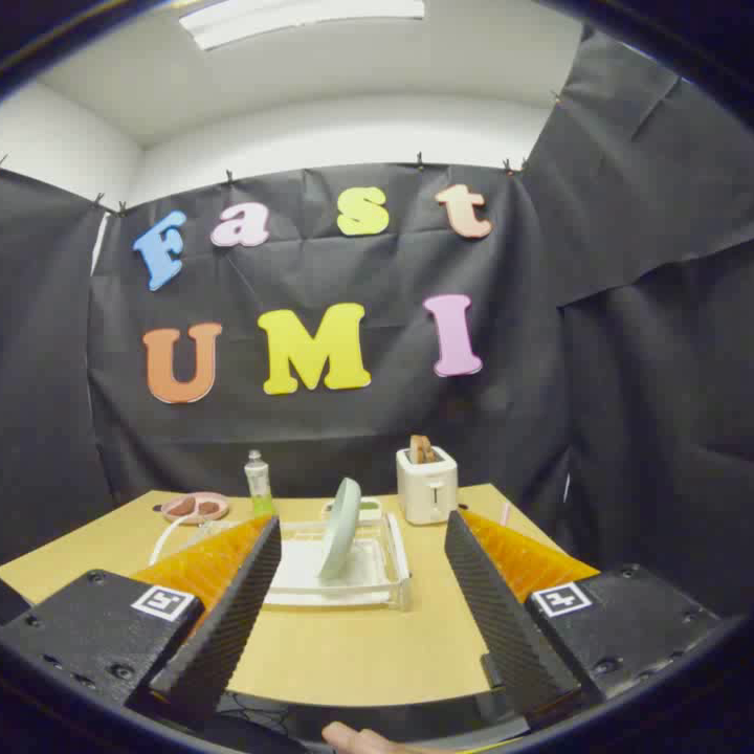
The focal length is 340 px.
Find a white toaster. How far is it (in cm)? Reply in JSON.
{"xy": [426, 480], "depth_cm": 70.7}
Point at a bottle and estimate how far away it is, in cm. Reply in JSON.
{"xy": [254, 469], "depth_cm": 77.3}
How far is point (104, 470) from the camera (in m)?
0.936
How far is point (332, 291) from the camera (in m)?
1.076
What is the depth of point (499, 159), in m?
1.118
